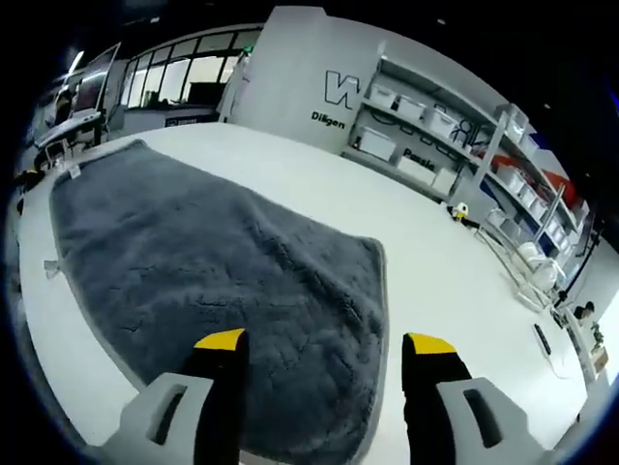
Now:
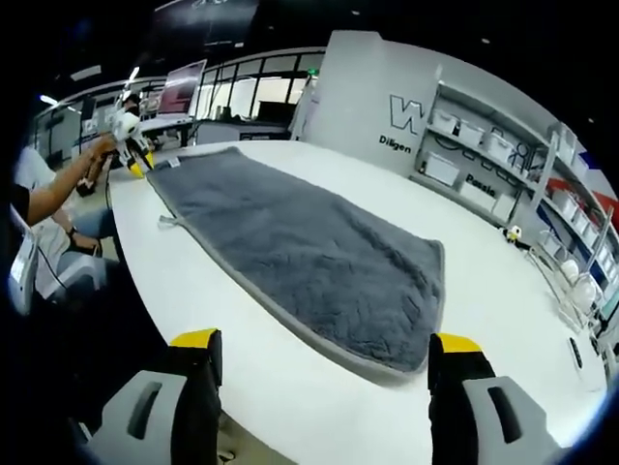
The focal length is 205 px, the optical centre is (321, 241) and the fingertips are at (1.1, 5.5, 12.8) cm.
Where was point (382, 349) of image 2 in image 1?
[299, 444]
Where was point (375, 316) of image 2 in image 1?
[284, 394]
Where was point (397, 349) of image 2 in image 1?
[321, 438]
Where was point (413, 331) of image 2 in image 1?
[344, 406]
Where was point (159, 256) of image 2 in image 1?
out of view
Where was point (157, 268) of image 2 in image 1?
out of view
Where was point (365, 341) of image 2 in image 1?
[272, 438]
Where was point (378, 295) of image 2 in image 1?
[287, 358]
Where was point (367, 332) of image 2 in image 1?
[273, 424]
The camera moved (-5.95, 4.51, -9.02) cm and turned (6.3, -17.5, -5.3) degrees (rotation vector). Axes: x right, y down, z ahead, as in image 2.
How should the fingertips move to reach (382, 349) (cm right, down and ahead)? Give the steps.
Match in image 1: (299, 444)
Lens distortion: too large to triangulate
Estimated depth ≈ 16.3 cm
Right of the camera ≈ 5.6 cm
Down from the camera ≈ 9.9 cm
From the fingertips = (right, down, depth) - fingertips = (5.6, 9.9, 16.3) - (1.1, 5.5, 12.8) = (4.5, 4.4, 3.5) cm
Between the fingers? no
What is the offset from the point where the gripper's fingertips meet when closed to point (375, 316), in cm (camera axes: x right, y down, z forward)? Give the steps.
Match in image 1: (284, 394)
Lens distortion: too large to triangulate
Estimated depth ≈ 19.7 cm
Right of the camera ≈ 5.6 cm
Down from the camera ≈ 7.7 cm
From the fingertips = (right, down, depth) - fingertips = (5.6, 7.7, 19.7) - (1.1, 5.5, 12.8) = (4.5, 2.2, 6.9) cm
Between the fingers? no
